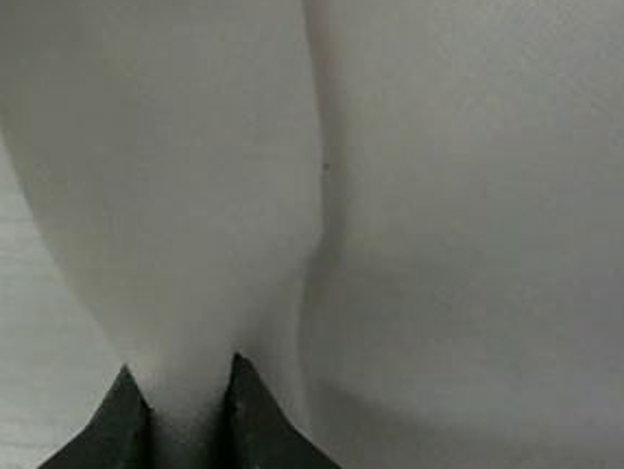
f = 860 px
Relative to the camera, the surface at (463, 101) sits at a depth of 13.4 centimetres.
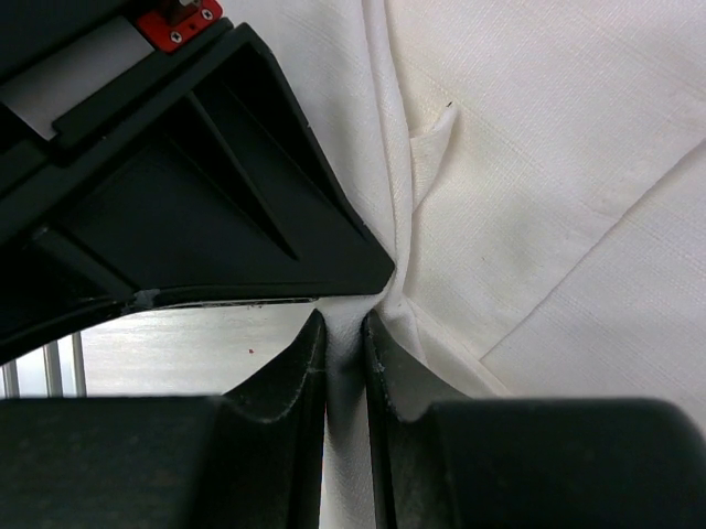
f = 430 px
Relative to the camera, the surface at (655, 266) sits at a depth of 12.6 centimetres.
